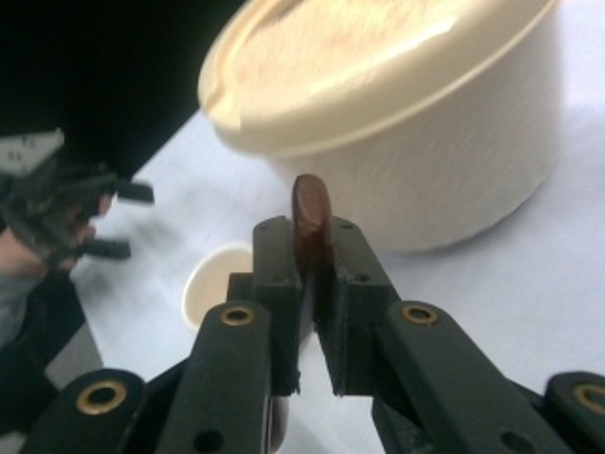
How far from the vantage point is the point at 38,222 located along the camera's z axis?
353 millimetres

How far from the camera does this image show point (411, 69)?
15.8cm

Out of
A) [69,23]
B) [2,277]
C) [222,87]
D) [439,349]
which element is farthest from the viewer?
[69,23]

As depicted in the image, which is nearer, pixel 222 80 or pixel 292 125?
pixel 292 125

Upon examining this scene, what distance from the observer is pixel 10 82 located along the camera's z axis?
0.94 meters

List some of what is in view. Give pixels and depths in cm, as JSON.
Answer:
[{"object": "spoon", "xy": [311, 209], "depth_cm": 9.1}, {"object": "tub", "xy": [414, 122], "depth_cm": 18.2}]

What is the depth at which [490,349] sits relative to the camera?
0.23 meters

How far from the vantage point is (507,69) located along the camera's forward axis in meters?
0.18

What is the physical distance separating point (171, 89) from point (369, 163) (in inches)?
44.89

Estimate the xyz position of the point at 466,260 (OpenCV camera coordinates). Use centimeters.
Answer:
(10.0, 2.0, 26.3)

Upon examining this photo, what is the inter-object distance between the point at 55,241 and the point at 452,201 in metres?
0.32

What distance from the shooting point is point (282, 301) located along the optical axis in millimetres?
79

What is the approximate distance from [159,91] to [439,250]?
3.644 ft

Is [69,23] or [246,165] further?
[69,23]

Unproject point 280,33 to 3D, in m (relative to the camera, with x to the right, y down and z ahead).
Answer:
(-0.014, -0.123, 0.259)

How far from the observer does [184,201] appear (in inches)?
18.88

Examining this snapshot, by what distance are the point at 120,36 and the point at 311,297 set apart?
1.20 meters

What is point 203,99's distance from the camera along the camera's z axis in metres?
0.23
